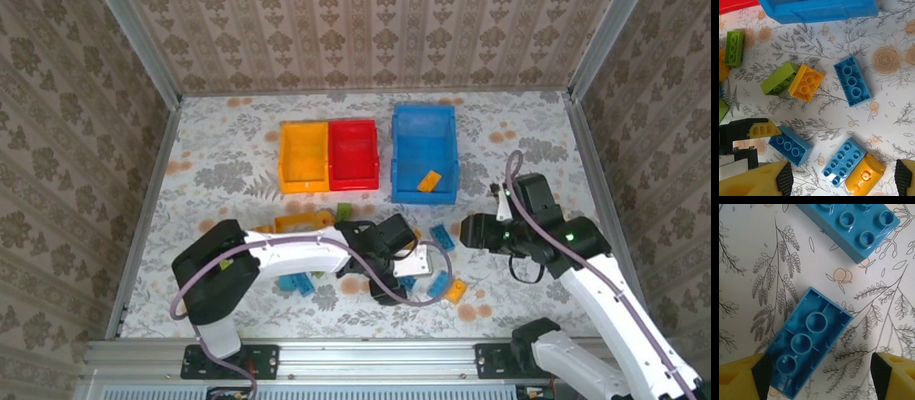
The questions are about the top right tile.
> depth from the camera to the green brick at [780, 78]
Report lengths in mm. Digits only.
278
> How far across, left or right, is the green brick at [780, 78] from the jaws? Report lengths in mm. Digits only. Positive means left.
91
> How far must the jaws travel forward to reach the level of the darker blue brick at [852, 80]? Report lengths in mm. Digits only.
172
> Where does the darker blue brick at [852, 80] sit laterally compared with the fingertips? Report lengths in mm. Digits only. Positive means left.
-15
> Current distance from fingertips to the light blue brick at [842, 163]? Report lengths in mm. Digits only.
169
